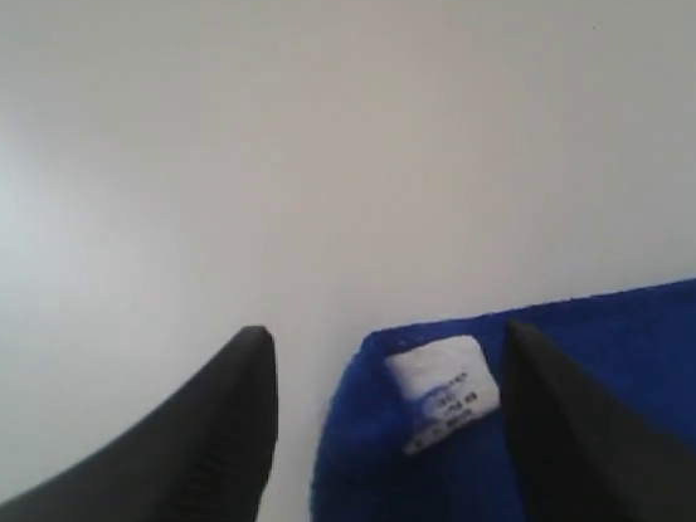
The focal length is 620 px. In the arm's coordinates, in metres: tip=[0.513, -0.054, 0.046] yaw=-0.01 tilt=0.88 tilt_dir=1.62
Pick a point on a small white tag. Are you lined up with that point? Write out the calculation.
Small white tag: pixel (444, 376)
Where the gripper would land, going straight down: (396, 412)
Error right in the picture ~ 0.012 m
Error up in the picture ~ 0.009 m
Picture right, in the arm's axes = (cos(yaw), sin(yaw)) = (cos(-0.01), sin(-0.01)) = (1.000, -0.010)
Picture up, in the arm's axes = (-sin(yaw), cos(yaw)) = (0.010, 1.000)
Move = error right * picture right + error up * picture up = 0.012 * (1.000, -0.010) + 0.009 * (0.010, 1.000) = (0.012, 0.009) m
Target = tip + move = (0.513, -0.054) + (0.012, 0.009) = (0.525, -0.045) m
Length of the move = sqrt(0.012**2 + 0.009**2) = 0.015 m
Lined up (within 0.02 m)? 0.015 < 0.02, so yes
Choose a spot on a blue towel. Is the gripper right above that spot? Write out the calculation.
Blue towel: pixel (690, 351)
Where the gripper would land, going straight down: (396, 412)
Error right in the picture ~ 0.075 m
Error up in the picture ~ 0.016 m
Picture right, in the arm's axes = (cos(yaw), sin(yaw)) = (cos(-0.01), sin(-0.01)) = (1.000, -0.010)
Picture up, in the arm's axes = (-sin(yaw), cos(yaw)) = (0.010, 1.000)
Move = error right * picture right + error up * picture up = 0.075 * (1.000, -0.010) + 0.016 * (0.010, 1.000) = (0.075, 0.015) m
Target = tip + move = (0.513, -0.054) + (0.075, 0.015) = (0.588, -0.039) m
Length of the move = sqrt(0.075**2 + 0.015**2) = 0.076 m
Lined up (within 0.02 m)? 0.076 >= 0.02, so no
